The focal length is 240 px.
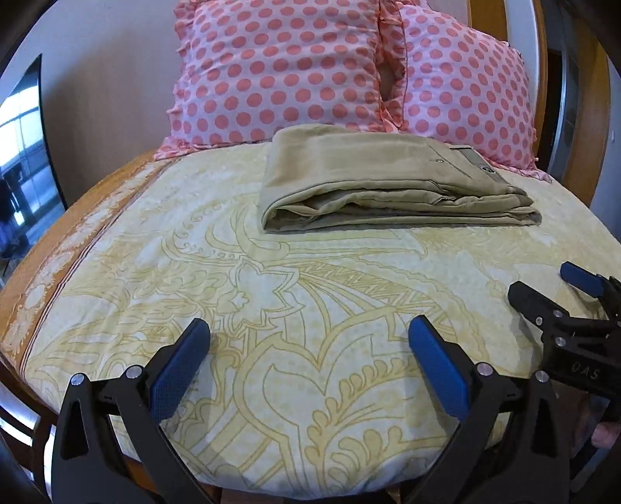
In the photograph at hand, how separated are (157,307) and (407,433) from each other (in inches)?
5.86

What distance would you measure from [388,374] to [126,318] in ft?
0.50

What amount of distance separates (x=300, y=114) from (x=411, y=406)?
0.44 metres

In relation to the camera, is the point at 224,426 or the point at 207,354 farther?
the point at 207,354

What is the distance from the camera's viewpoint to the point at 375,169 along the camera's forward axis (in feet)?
0.78

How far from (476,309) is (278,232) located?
5.90 inches

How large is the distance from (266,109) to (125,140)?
0.49 metres

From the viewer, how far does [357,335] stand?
11.3cm

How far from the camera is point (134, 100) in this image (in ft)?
1.40

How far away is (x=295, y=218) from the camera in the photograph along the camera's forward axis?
182mm

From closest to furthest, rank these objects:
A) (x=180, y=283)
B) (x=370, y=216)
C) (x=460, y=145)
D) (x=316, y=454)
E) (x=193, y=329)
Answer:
(x=316, y=454) < (x=193, y=329) < (x=180, y=283) < (x=370, y=216) < (x=460, y=145)

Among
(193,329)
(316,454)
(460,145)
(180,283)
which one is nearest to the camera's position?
(316,454)

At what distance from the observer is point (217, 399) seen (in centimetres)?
8.5

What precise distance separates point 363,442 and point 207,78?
547 millimetres

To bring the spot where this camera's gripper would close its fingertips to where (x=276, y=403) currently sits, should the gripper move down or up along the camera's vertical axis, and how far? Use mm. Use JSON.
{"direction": "down", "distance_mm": 29}

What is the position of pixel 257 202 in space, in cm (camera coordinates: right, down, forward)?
(-4.8, -4.5, 21.2)

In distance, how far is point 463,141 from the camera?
385mm

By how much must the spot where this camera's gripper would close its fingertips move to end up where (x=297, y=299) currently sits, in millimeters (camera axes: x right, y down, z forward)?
(-7, -9, 1)

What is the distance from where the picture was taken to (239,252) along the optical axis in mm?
162

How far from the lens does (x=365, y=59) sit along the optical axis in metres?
0.35

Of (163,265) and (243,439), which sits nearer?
(243,439)

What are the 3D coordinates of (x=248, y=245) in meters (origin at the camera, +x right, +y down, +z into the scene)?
(-0.044, -0.005, 0.168)

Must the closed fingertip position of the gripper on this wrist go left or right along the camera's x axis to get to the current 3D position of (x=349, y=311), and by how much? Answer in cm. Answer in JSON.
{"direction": "right", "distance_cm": 2.1}

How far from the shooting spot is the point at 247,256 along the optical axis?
15.9 cm

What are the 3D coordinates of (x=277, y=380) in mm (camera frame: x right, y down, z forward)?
(-14, 57, 95)

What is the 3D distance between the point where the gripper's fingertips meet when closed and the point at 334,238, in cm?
6.6

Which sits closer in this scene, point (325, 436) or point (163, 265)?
point (325, 436)
